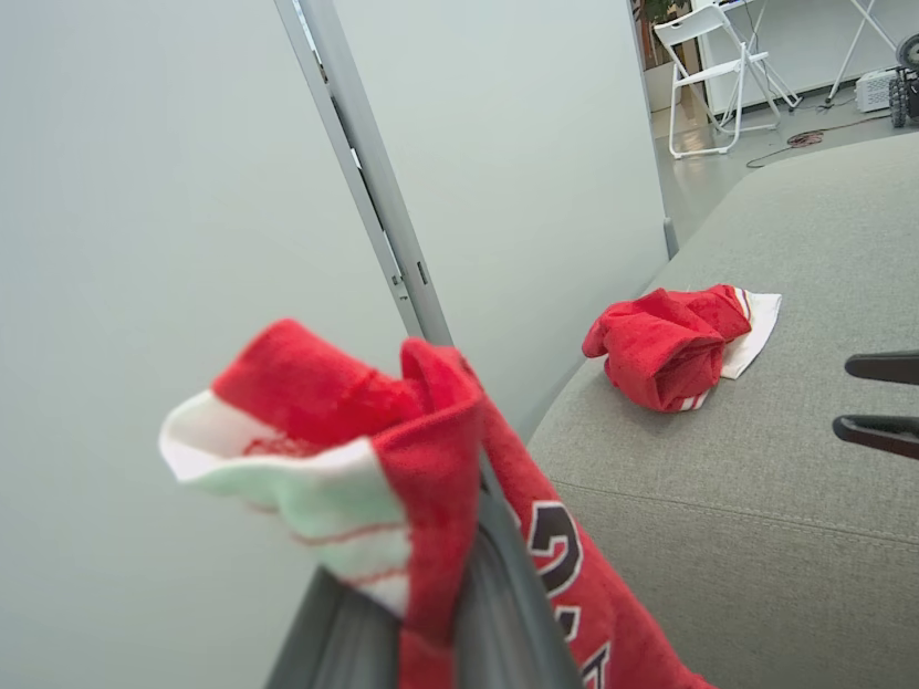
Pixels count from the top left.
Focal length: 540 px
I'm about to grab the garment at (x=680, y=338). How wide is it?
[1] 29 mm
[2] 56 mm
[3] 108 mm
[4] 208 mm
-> [3]
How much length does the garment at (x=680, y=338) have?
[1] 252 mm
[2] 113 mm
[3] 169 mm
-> [3]
